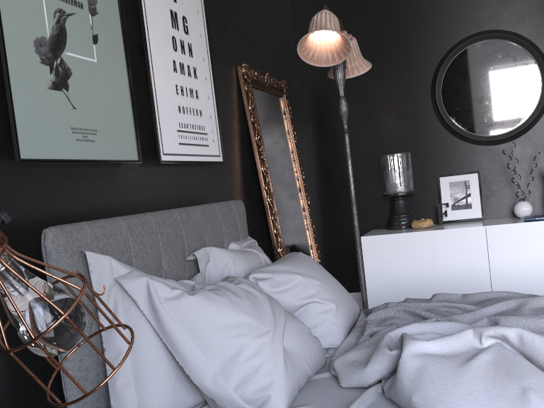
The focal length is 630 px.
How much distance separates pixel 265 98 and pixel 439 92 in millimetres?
1595

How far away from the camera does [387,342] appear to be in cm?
222

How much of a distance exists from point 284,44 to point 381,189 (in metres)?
1.50

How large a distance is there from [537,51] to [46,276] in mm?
4308

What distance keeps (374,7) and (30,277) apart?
4.99m

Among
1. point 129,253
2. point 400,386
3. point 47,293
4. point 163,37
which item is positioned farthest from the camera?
point 163,37

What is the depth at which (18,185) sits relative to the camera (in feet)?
6.88

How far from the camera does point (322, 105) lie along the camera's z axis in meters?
5.64

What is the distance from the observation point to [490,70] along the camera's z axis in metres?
5.16

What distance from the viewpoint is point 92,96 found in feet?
8.15

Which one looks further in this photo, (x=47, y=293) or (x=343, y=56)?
(x=343, y=56)

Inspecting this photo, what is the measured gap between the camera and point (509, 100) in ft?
16.8

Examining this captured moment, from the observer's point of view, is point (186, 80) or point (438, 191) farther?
point (438, 191)

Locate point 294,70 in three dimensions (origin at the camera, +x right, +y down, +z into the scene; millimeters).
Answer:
(199, -1184, 5615)

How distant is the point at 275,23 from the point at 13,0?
3.31m

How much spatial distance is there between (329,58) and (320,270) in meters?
1.44

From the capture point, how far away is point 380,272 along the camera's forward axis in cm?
490

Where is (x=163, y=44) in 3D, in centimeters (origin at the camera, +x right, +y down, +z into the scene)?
(-54, -79, 312)

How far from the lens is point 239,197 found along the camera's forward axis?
4017 mm

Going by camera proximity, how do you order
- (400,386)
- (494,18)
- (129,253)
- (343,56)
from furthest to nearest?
(494,18), (343,56), (129,253), (400,386)

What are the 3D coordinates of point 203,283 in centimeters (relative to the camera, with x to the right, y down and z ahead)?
(-30, 34, 271)

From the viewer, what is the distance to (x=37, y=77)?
218cm

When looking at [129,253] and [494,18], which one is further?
[494,18]
